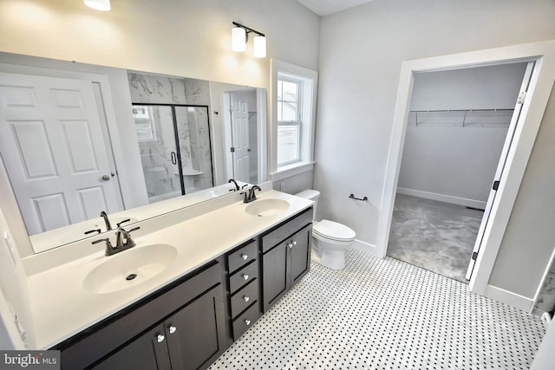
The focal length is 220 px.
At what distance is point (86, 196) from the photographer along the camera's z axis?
47.7 inches

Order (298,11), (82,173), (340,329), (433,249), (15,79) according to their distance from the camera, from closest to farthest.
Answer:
(15,79) < (82,173) < (340,329) < (298,11) < (433,249)

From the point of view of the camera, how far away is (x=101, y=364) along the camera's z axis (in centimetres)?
89

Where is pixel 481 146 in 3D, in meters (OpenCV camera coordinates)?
(3.46, -0.65, 3.77)

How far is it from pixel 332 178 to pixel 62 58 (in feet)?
8.21

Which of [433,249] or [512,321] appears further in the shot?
[433,249]

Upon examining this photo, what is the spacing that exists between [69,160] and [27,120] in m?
0.22

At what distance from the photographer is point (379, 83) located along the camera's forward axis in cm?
222

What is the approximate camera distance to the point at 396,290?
214 centimetres

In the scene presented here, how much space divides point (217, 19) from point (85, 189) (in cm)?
140

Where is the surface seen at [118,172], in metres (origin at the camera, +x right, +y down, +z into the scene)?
(-0.93, -0.08, 1.30)

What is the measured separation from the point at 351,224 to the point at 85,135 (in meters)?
2.63

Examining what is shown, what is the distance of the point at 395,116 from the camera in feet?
7.12

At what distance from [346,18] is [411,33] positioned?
2.20 feet

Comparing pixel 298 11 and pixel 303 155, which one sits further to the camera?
pixel 303 155

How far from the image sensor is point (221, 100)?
176 cm

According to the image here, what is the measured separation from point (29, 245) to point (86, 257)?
0.23 metres

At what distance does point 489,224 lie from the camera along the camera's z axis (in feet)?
6.40

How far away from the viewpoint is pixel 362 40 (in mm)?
2229

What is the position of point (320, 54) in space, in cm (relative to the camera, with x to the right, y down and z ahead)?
(49, -149, 253)

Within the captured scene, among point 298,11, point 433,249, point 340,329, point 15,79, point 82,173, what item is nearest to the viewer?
point 15,79

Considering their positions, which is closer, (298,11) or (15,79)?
(15,79)

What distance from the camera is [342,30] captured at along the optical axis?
7.63ft
